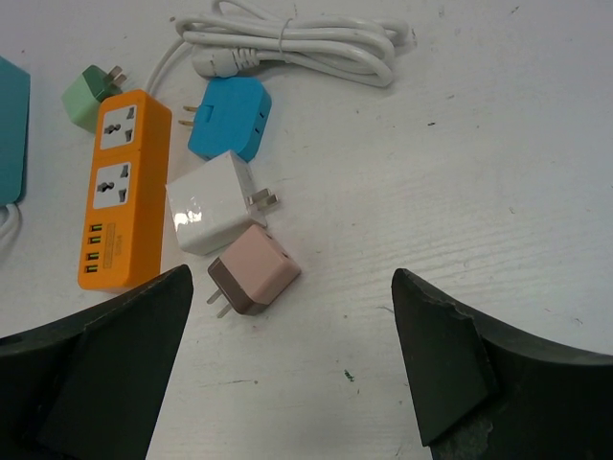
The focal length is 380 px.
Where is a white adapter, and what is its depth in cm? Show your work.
Position in the image: (215, 201)
Edges: (174, 223), (253, 185)
Size in the image = √((253 − 174)² + (223 − 185)²) = 88 px
Real size ≈ 6.0 cm
Depth = focal length × real size / size in the image = 380 × 6.0 / 88 = 25.9 cm
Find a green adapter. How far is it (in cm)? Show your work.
Position in the image: (94, 85)
Edges: (72, 122), (106, 72)
Size in the image = √((106 − 72)² + (122 − 72)²) = 60 px
Real size ≈ 5.4 cm
Depth = focal length × real size / size in the image = 380 × 5.4 / 60 = 34.2 cm
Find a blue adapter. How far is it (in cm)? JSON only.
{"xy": [233, 112], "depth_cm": 27.9}
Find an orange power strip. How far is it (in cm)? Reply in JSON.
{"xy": [126, 196], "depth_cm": 27.6}
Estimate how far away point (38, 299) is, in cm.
32.5
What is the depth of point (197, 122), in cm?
29.0
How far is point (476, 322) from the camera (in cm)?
9.2
